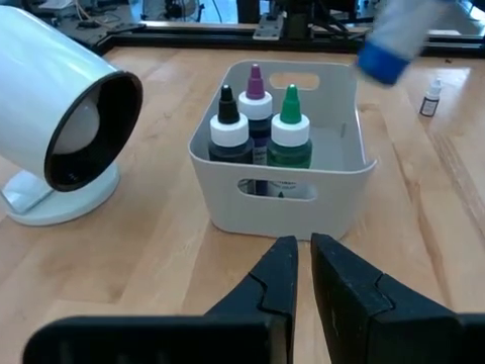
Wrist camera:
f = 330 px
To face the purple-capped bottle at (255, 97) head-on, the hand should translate 0.9 inches left and 1.3 inches up.
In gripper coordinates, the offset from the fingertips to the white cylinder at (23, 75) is 6.5 inches left, 2.0 inches up and 4.6 inches forward.
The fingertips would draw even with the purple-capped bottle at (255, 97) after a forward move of 6.5 inches.
